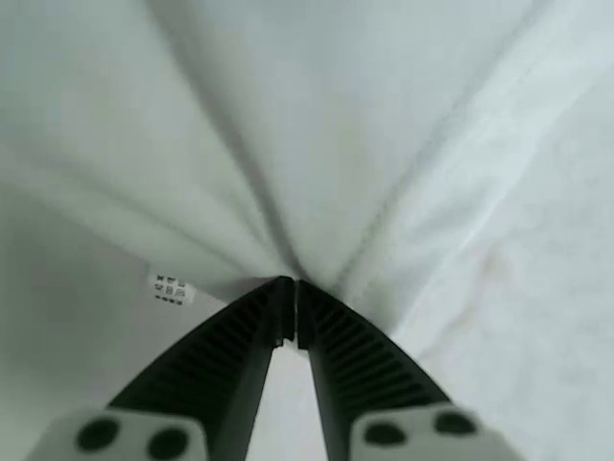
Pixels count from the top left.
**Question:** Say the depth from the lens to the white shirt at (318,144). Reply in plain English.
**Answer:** 12.2 cm.

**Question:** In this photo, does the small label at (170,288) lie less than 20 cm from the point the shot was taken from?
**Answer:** Yes.

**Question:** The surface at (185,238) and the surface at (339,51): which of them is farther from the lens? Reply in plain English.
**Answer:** It's the surface at (185,238).

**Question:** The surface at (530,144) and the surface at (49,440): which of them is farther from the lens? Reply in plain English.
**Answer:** I'd go with the surface at (530,144).

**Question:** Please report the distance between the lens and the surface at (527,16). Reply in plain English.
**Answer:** Maybe 10.9 cm.

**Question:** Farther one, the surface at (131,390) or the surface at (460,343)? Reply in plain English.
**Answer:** The surface at (460,343) is further.

